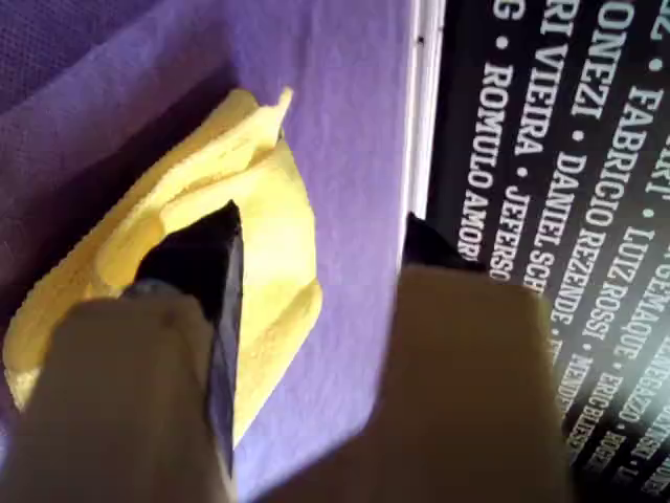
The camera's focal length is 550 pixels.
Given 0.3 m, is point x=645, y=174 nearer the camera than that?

no

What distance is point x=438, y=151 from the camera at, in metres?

The depth is 0.620 m.

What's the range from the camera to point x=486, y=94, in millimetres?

About 554 mm from the camera.

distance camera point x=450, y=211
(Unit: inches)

It's roughly 26.3 in from the lens.

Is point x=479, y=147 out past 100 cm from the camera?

no

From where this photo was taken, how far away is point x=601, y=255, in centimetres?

Close to 62.1 cm.

